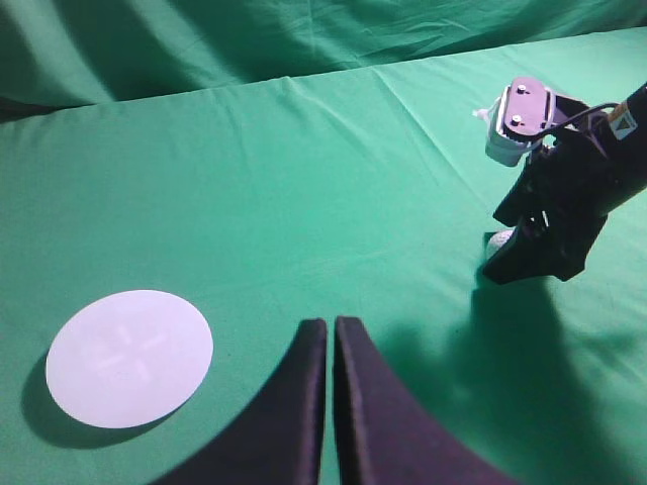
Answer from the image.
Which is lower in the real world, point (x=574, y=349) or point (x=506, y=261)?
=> point (x=574, y=349)
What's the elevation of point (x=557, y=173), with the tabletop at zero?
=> around 13.3 centimeters
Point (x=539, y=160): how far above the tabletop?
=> around 13.1 centimeters
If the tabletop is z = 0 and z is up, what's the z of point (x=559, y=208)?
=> around 11.2 centimeters
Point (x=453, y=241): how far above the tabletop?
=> around 0.0 centimeters
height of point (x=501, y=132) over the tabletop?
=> around 15.4 centimeters
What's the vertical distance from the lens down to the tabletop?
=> around 34.3 centimeters
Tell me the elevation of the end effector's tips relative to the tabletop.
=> around 23.7 centimeters
